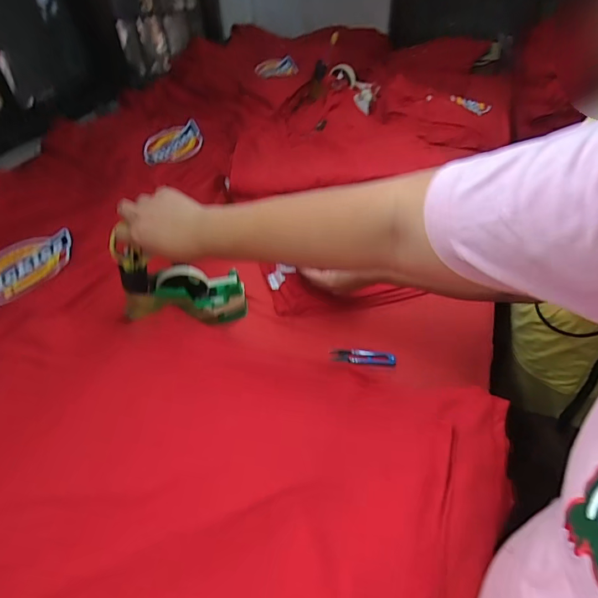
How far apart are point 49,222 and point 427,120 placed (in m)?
1.036

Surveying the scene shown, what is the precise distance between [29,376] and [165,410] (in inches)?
8.53

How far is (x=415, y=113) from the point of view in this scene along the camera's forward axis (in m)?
1.192

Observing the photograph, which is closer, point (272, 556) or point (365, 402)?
point (272, 556)

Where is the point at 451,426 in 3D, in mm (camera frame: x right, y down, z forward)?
(196, 164, 518)

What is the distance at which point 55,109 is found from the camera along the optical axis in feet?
5.016

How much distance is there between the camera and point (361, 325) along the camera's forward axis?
71.7 cm

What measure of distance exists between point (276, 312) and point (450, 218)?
1.479 ft

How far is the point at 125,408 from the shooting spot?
53.5 centimetres

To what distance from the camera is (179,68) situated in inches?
45.19

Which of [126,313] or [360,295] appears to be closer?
[126,313]

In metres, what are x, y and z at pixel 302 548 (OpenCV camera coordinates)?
(0.003, 0.265, 0.428)

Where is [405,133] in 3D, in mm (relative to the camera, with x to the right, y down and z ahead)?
(307, -479, 1166)

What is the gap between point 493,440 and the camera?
51.7cm

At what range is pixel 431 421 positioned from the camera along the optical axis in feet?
1.729

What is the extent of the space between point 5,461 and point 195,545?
10.30 inches

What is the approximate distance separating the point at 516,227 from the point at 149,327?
0.529 metres

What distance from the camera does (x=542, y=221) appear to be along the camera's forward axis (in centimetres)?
23.8

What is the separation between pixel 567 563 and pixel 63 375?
0.599 meters

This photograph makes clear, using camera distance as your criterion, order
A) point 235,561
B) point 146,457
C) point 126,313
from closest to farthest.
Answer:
point 235,561
point 146,457
point 126,313

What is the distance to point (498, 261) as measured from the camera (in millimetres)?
269

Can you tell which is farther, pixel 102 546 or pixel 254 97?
pixel 254 97

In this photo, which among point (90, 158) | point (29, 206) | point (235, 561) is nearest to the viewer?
point (235, 561)
